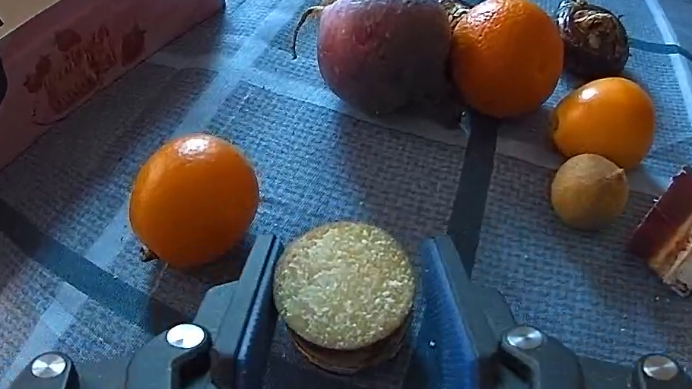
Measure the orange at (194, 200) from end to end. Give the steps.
Actual size ≈ 3.5 cm
Edge pixels: (150, 156), (237, 243)
Size in the image = √((237 − 150)² + (243 − 156)²) = 123 px
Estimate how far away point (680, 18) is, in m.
0.248
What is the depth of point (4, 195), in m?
0.147
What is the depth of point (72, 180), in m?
0.153
